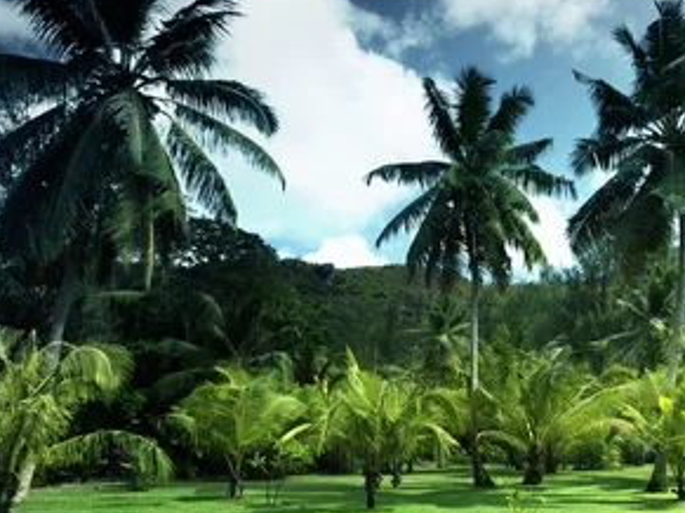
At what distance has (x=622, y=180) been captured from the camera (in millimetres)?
15575

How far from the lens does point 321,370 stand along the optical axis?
2724 centimetres

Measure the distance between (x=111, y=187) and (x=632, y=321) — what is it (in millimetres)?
30686

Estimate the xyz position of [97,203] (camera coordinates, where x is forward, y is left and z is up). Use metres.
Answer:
(16.81, 5.02, 1.01)

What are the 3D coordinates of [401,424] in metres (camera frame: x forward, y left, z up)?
(12.67, -1.07, -3.04)

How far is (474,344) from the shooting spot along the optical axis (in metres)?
17.6

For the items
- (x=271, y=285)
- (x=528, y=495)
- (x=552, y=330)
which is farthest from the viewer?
(x=552, y=330)

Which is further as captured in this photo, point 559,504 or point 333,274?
point 333,274

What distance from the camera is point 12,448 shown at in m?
11.7

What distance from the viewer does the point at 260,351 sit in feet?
90.8

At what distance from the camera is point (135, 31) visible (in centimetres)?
1709

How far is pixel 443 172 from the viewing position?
18.5 meters

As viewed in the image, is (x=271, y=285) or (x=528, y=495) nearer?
(x=528, y=495)

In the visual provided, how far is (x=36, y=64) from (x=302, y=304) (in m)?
16.6

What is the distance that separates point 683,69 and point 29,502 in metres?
16.0

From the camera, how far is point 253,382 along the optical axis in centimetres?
1493

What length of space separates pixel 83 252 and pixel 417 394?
342 inches

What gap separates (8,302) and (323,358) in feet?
33.2

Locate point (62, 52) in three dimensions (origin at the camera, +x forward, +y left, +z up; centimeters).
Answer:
(1725, 568, 417)

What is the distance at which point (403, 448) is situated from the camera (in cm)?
1311

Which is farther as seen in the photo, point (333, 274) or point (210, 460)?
point (333, 274)

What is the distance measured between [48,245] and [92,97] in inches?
151

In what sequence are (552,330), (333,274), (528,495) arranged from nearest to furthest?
(528,495), (552,330), (333,274)
